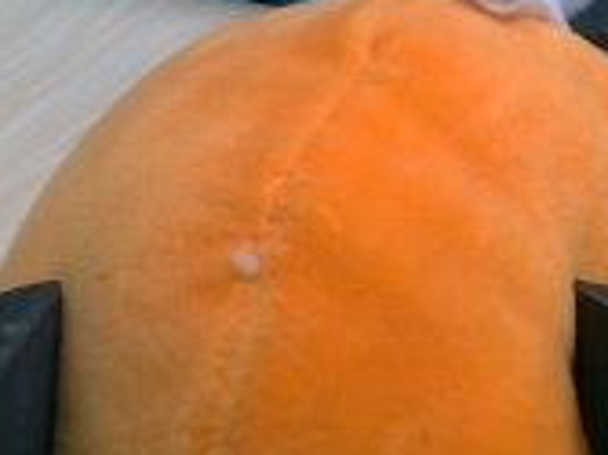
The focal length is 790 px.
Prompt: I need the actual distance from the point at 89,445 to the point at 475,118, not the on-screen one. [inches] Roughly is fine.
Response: 2 in

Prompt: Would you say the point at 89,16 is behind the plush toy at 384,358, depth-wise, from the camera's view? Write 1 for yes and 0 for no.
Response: 1

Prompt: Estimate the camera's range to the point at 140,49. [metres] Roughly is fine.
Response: 0.29 m

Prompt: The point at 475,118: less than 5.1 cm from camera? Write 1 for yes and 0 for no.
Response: 0

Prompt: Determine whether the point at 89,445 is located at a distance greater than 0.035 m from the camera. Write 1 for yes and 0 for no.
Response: 1

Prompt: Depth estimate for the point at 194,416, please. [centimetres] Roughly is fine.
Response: 7 cm

